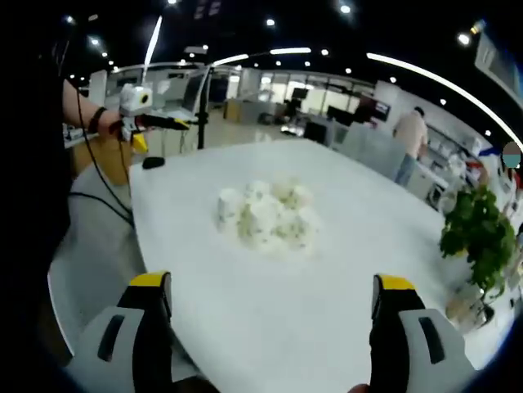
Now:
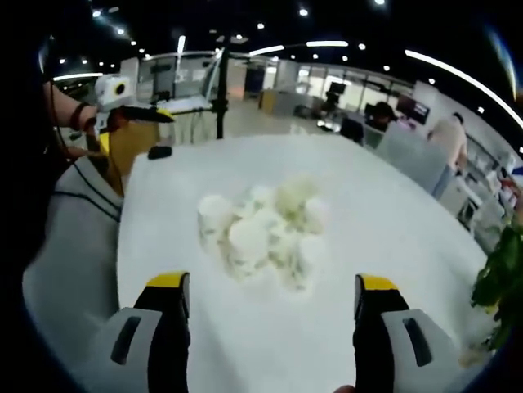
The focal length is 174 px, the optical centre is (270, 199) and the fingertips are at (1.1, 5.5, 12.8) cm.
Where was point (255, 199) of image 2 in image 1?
[256, 190]
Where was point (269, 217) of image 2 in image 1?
[271, 200]
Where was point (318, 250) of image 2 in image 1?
[311, 215]
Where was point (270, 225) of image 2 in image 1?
[274, 205]
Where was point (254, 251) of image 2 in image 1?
[269, 222]
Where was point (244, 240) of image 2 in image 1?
[262, 213]
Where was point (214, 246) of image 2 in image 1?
[233, 227]
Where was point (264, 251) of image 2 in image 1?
[274, 222]
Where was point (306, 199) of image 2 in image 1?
[294, 187]
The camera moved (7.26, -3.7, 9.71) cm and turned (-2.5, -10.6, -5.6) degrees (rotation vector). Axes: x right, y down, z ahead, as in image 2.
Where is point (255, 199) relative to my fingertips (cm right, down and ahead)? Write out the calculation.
Same point in image 1: (256, 190)
Lens distortion: small
Without the rotation = (256, 190) rotated by (2.5, 10.6, 5.6) degrees = (290, 183)
Disparity in x = 290 - 255 = 35 px
Pixels from centre = 290 - 270 = 20 px
Depth = (focal length * move right - pixels from centre * move ahead) / disparity = (174 * 7.26 - 20 * 9.71) / 35 = (1263.24 - 194.2) / 35 = 1069.04 / 35 = 30.5 cm
Right of the camera = (x - centre x) * depth / focal length = (255 - 270) * 30.5 / 174 = -2.6 cm
Down from the camera = (y - centre y) * depth / focal length = (199 - 199) * 30.5 / 174 = 0.0 cm
From the fingertips = (right, down, depth) - fingertips = (-2.6, 0.0, 30.5) - (1.1, 5.5, 12.8) = (-3.7, -5.5, 17.7) cm
If I closed now, would that point be between the fingertips? no
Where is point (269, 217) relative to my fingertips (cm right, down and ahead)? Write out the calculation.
Same point in image 1: (271, 200)
Lens distortion: small
Without the rotation = (271, 200) rotated by (2.5, 10.6, 5.6) degrees = (304, 194)
Disparity in x = 304 - 269 = 35 px
Pixels from centre = 304 - 270 = 34 px
Depth = (focal length * move right - pixels from centre * move ahead) / disparity = (174 * 7.26 - 34 * 9.71) / 35 = (1263.24 - 330.14) / 35 = 933.1 / 35 = 26.7 cm
Right of the camera = (x - centre x) * depth / focal length = (269 - 270) * 26.7 / 174 = -0.2 cm
Down from the camera = (y - centre y) * depth / focal length = (217 - 199) * 26.7 / 174 = 2.8 cm
From the fingertips = (right, down, depth) - fingertips = (-0.2, 2.8, 26.7) - (1.1, 5.5, 12.8) = (-1.3, -2.7, 13.9) cm
If I closed now, would that point be between the fingertips? no
